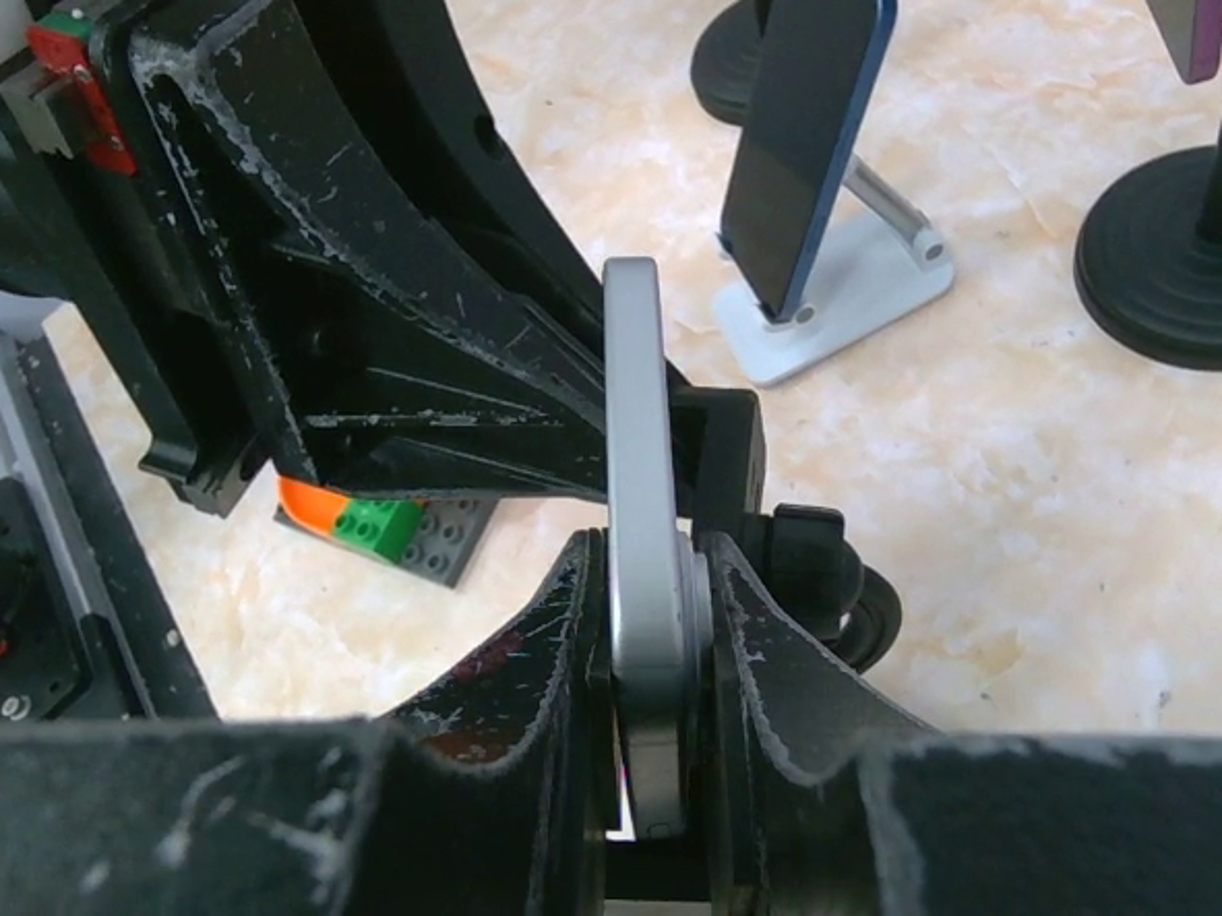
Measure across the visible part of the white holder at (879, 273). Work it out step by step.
Actual size ≈ 10.9 cm
Opposite edges: (749, 376), (916, 209)
Size in the image = √((916 − 749)² + (376 − 209)²) = 236 px
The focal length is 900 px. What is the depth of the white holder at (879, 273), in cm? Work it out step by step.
Depth = focal length × actual size / size in the image = 900 × 10.9 / 236 = 41.6 cm
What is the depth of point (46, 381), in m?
0.665
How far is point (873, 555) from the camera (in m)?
0.373
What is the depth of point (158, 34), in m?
0.109
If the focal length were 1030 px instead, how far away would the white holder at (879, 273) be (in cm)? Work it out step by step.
Depth = focal length × actual size / size in the image = 1030 × 10.9 / 236 = 47.6 cm
